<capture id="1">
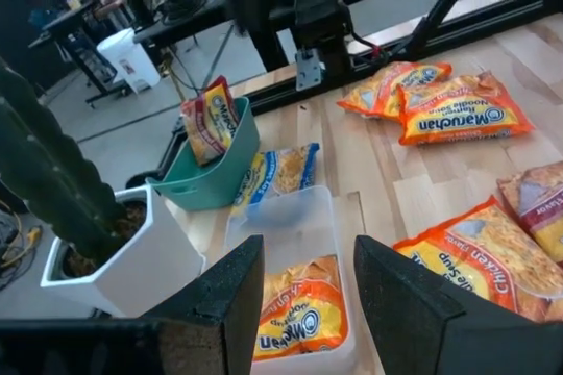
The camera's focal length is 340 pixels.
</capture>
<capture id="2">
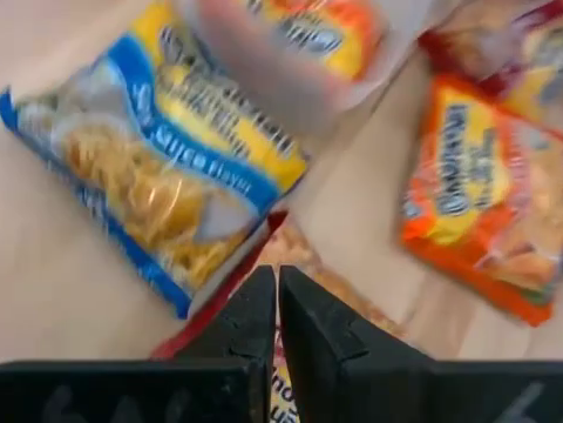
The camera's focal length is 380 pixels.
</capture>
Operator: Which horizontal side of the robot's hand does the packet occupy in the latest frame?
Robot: Left
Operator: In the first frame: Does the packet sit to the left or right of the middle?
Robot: Right
